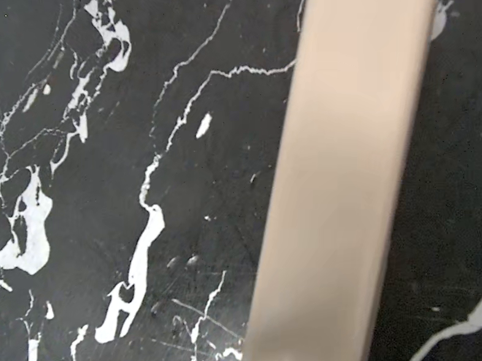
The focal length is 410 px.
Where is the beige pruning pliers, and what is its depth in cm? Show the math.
Pixel: (339, 231)
Edges: (265, 224), (388, 249)
Size in pixels = sqrt((388 - 265)**2 + (249 - 224)**2) = 126 px
Actual size ~ 2.7 cm
Depth = focal length * actual size / size in pixels = 410 * 2.7 / 126 = 8.8 cm
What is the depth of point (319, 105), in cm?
8.8
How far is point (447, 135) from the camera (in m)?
0.111
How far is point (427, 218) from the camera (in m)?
0.112
